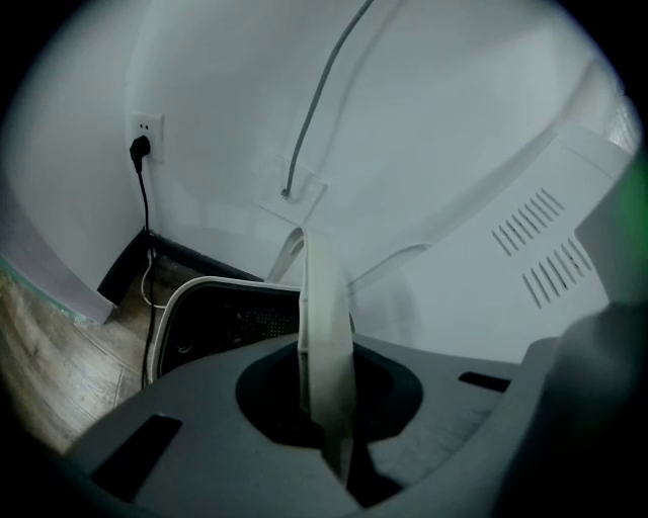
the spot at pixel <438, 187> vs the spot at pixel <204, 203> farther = the spot at pixel <204, 203>
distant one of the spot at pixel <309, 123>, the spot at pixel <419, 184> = the spot at pixel <419, 184>
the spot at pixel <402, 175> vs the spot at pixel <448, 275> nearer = the spot at pixel <402, 175>
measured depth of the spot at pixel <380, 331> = 12.0 inches
